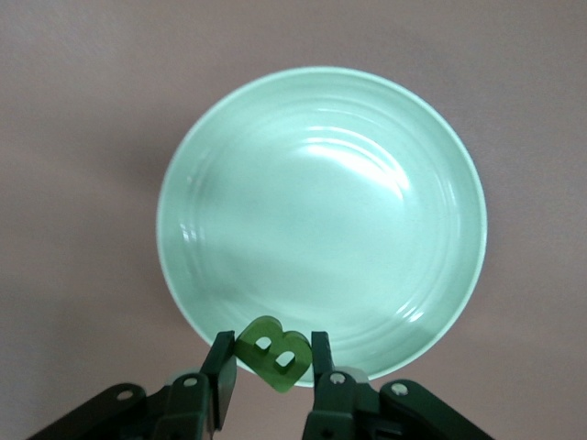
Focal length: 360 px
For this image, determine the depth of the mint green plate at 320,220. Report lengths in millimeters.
Its depth is about 230 millimeters.

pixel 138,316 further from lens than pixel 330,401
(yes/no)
Yes.

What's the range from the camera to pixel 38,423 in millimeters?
275 millimeters or so.

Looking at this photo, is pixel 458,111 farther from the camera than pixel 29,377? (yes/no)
No.

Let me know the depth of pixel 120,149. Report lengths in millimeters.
232 millimeters.

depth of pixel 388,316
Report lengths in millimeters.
The camera is 235 millimeters from pixel 388,316.

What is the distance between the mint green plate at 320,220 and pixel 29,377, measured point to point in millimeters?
252 millimeters

